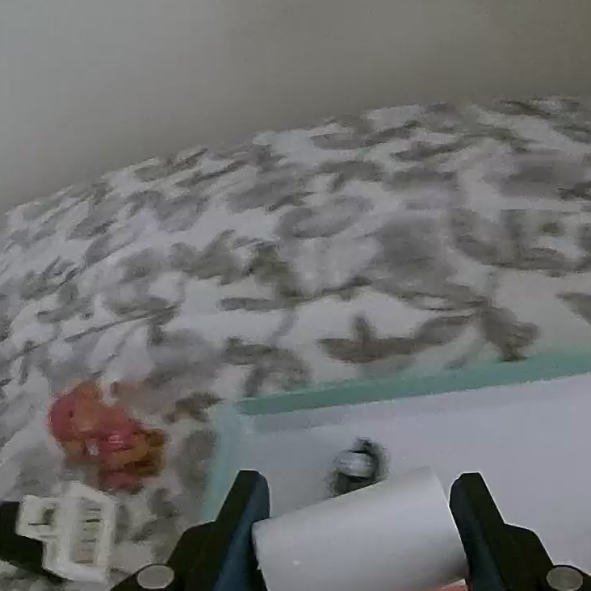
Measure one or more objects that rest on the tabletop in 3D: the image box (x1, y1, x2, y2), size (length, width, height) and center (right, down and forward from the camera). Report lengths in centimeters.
- white plastic part: [43, 483, 116, 582]; [5.1, 1.8, 3.7]; [-11.6, 12.1, 22.4] cm
- red toy figurine: [49, 381, 165, 492]; [6.8, 4.5, 3.4]; [-11.0, 8.0, 26.3] cm

